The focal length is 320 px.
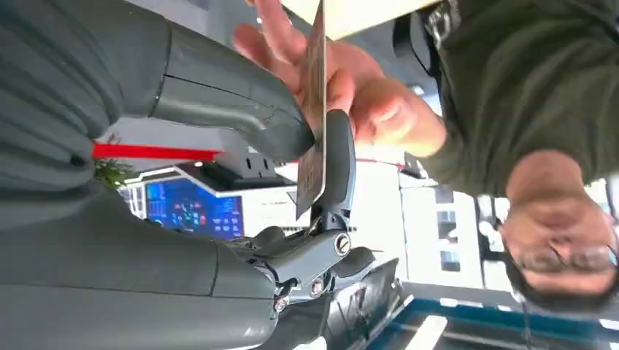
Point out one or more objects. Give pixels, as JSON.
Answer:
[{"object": "thin card", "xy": [315, 109]}]

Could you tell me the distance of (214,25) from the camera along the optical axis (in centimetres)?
131.7
